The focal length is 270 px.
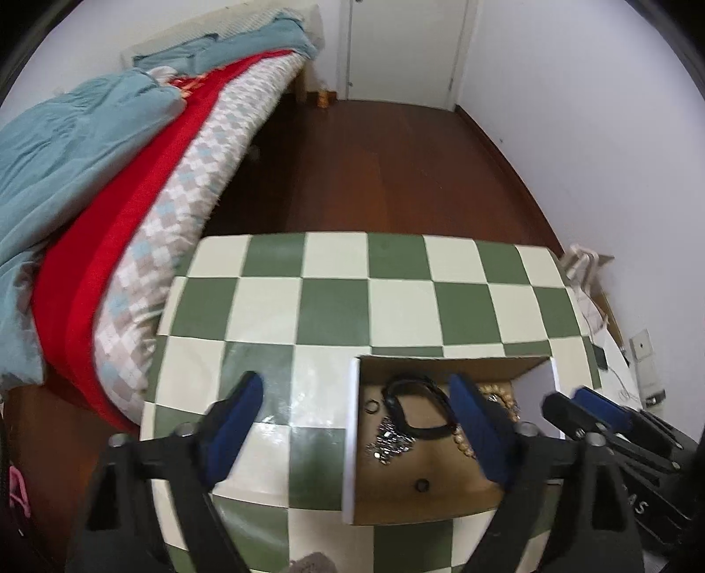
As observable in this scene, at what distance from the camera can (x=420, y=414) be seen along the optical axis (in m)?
0.228

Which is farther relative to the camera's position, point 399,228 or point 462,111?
point 462,111

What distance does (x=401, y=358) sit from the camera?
0.185 m

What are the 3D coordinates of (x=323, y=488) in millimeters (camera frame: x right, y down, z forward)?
(-28, 165, 192)

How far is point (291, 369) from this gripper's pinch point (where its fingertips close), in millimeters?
135

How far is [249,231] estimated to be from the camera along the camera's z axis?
91.6 centimetres

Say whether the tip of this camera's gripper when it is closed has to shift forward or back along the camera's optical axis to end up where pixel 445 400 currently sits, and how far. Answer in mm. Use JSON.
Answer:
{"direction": "forward", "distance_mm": 80}

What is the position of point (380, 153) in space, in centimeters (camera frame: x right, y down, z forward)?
(12.8, -74.1, 122.7)

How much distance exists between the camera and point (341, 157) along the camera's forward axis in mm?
1187

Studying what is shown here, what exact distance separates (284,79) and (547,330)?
1.243 meters

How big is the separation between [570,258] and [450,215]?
1.831 feet

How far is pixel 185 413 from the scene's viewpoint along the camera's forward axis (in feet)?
0.697

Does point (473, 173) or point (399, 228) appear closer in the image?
point (399, 228)

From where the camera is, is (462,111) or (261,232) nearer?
(261,232)

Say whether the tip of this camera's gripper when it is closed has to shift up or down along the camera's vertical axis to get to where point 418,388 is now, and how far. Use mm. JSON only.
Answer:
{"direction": "down", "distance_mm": 49}

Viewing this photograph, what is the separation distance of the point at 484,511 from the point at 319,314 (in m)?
0.237

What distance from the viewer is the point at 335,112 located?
1.505m

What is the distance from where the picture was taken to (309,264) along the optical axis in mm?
307

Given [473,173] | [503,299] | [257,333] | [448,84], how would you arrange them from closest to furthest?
1. [257,333]
2. [503,299]
3. [473,173]
4. [448,84]

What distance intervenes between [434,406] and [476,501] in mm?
101

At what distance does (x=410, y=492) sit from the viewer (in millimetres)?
192

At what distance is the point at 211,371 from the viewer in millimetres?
238

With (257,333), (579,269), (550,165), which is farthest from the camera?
(550,165)

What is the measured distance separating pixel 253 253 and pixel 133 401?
0.823 ft

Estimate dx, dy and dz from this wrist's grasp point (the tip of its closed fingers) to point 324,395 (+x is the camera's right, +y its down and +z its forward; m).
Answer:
(-0.027, 0.053, 0.106)

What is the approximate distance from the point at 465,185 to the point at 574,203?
539 mm

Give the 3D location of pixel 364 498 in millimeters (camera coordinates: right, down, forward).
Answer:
(8, 173, 188)
